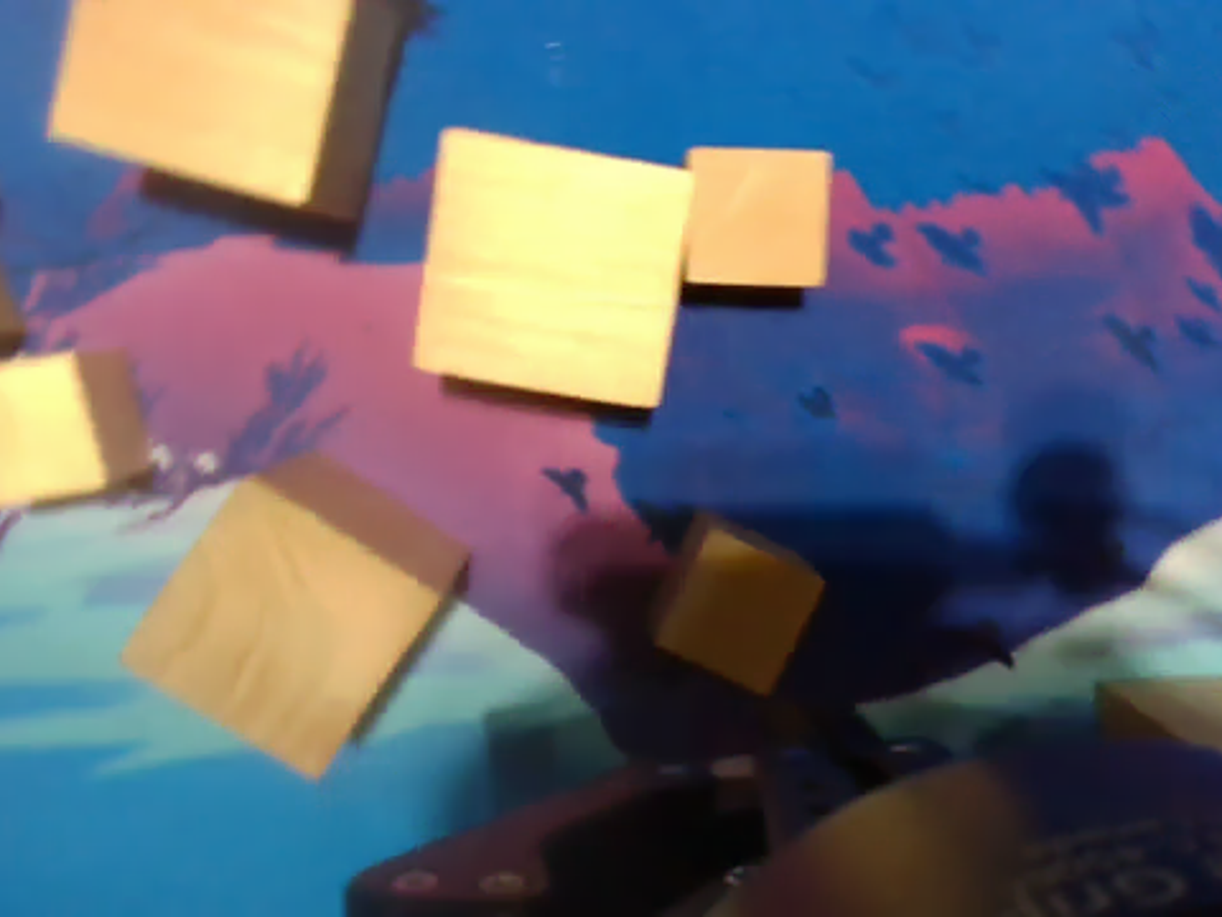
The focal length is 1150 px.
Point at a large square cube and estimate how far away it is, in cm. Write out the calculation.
Position in the image: (220, 90)
Endpoints: (66, 44), (382, 114)
Size in the image = √((382 − 66)² + (114 − 44)²) = 324 px
Actual size ≈ 6.4 cm
Depth = focal length × actual size / size in the image = 1150 × 6.4 / 324 = 22.7 cm
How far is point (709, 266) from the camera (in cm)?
25.0
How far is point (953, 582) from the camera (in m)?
0.29
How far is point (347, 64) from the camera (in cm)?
22.9
